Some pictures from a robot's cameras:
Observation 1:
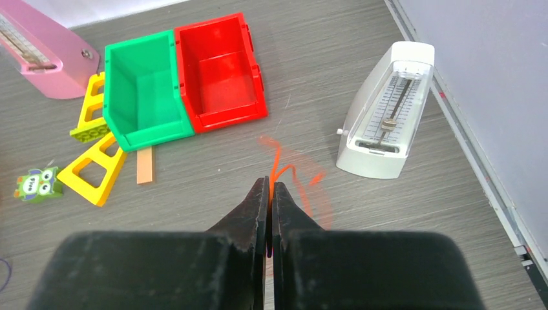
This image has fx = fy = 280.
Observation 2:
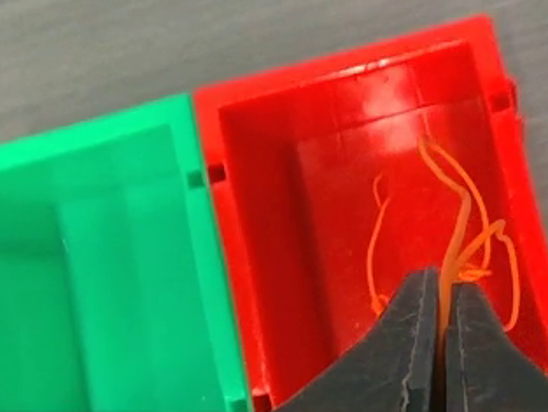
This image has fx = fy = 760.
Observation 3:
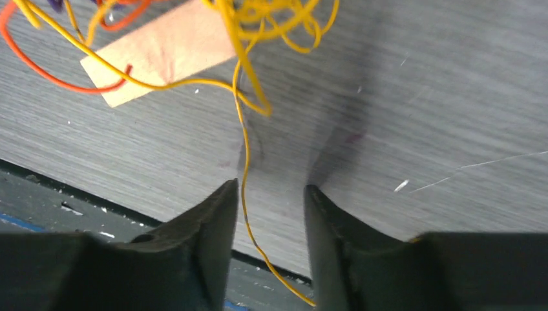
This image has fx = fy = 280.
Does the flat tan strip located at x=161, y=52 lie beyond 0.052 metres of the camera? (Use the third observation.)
Yes
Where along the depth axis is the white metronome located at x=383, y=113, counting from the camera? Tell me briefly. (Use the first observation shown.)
0.308 metres, roughly.
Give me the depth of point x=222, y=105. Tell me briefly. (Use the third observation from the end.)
0.490 metres or so.
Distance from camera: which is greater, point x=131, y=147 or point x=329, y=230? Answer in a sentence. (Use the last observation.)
Point x=131, y=147 is further.
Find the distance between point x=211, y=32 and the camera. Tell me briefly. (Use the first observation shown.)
0.481 metres, roughly.
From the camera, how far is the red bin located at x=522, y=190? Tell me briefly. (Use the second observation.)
0.266 metres from the camera.
